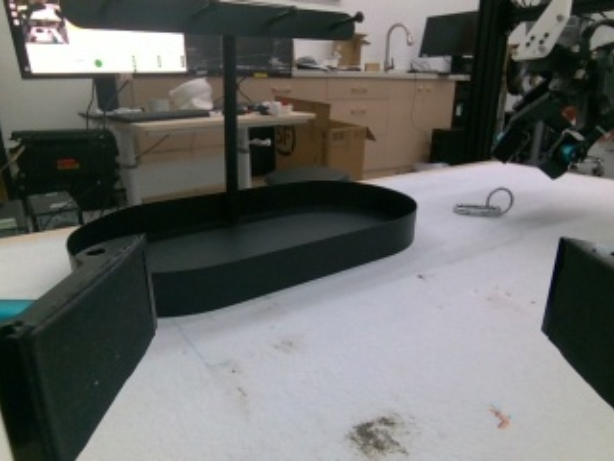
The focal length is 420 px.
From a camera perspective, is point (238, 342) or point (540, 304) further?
point (540, 304)

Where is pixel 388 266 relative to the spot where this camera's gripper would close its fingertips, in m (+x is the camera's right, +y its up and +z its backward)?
(0.054, -0.020, -0.212)

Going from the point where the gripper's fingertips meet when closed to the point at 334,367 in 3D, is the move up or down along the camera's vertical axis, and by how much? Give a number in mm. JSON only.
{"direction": "down", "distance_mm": 62}

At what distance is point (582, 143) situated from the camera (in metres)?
0.394

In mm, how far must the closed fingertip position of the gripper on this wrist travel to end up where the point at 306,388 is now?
106

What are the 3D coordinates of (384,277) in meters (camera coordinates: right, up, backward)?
(0.057, -0.035, -0.306)

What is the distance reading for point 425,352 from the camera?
222 millimetres

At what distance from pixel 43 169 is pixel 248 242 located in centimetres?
257.1

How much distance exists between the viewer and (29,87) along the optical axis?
2.598m

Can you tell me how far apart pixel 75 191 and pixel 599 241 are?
2.753 metres

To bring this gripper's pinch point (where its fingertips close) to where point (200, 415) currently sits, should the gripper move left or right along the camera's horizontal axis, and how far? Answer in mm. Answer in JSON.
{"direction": "left", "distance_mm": 56}

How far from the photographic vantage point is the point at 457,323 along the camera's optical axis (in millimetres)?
249

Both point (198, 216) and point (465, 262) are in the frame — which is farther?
point (198, 216)

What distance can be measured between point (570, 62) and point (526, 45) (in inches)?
1.93

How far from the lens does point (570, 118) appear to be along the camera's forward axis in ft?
1.377

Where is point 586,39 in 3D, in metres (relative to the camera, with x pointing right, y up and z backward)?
(0.256, 0.175, -0.379)

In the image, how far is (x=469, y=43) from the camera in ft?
10.379

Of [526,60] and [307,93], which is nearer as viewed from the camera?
[526,60]

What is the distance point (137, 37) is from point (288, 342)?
1658mm

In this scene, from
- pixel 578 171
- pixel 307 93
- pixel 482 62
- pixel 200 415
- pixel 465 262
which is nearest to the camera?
pixel 200 415

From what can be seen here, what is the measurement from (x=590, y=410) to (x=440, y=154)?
330.1 cm

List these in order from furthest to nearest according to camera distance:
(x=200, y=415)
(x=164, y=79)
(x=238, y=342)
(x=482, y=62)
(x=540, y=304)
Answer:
(x=164, y=79) → (x=482, y=62) → (x=540, y=304) → (x=238, y=342) → (x=200, y=415)

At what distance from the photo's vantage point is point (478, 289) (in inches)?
11.41

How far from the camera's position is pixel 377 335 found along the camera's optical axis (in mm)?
237

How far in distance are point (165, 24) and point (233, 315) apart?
0.222 meters

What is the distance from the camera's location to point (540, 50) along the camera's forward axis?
39.3cm

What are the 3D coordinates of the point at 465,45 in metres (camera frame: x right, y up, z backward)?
(1.218, 1.424, -3.188)
